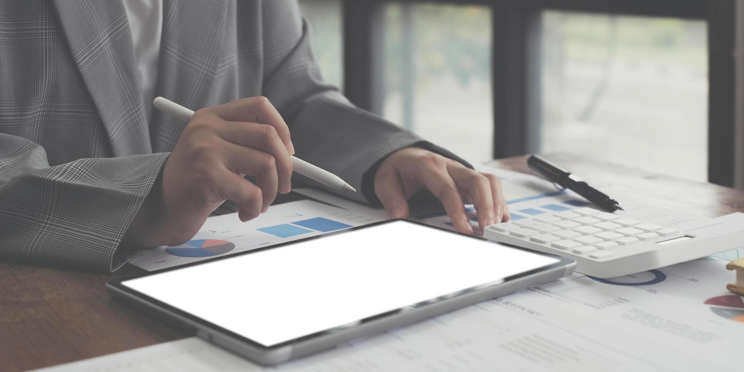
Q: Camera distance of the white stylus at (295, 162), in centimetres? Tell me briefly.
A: Relative to the camera, the white stylus at (295, 162) sits at a depth of 73.8 cm.
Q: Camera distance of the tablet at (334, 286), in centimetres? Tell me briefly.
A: Relative to the camera, the tablet at (334, 286) sits at a depth of 62.1 cm.
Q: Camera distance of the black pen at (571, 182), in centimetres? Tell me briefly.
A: Relative to the camera, the black pen at (571, 182) sits at a depth of 91.2 cm.
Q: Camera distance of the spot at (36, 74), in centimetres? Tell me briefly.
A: Relative to the camera, the spot at (36, 74) sits at a depth of 88.1 cm.
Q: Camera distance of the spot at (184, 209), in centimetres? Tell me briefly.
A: Relative to the camera, the spot at (184, 209) sits at a depth of 72.1 cm.
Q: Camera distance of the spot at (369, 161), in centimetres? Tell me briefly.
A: Relative to the camera, the spot at (369, 161) sits at a depth of 88.6 cm.
